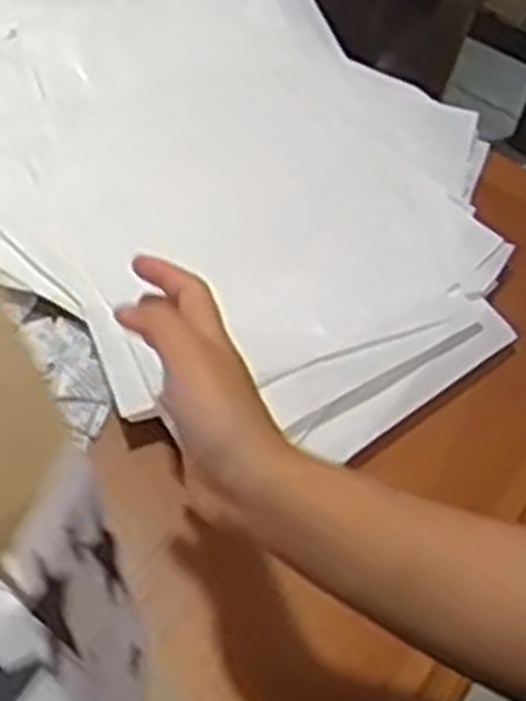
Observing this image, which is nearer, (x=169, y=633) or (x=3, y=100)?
(x=169, y=633)

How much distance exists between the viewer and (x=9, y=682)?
441 millimetres

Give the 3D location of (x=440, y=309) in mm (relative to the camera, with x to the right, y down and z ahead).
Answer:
(117, -28, 710)

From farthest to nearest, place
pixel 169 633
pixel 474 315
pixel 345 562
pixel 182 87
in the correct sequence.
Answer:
pixel 182 87 → pixel 474 315 → pixel 169 633 → pixel 345 562

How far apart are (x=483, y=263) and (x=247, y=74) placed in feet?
0.76

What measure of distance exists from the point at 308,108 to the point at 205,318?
327 mm

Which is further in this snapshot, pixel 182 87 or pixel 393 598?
pixel 182 87

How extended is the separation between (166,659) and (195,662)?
0.058 feet

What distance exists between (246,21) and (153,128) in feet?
0.45

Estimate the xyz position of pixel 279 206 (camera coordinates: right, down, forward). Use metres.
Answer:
(0.012, -0.103, 0.752)

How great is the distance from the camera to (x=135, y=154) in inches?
29.83

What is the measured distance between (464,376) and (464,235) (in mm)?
106

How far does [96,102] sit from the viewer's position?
0.78 meters

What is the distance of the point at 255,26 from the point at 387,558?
0.51 m

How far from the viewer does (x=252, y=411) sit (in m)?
0.48

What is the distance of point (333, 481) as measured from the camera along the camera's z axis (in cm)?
47.4

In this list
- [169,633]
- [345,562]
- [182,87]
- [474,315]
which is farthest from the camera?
[182,87]

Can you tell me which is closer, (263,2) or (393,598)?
(393,598)

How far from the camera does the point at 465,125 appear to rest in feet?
2.65

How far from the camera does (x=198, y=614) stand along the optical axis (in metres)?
0.64

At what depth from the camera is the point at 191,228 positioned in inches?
28.42

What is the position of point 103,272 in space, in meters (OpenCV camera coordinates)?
(-0.107, -0.053, 0.710)

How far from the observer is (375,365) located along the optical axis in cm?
69.2
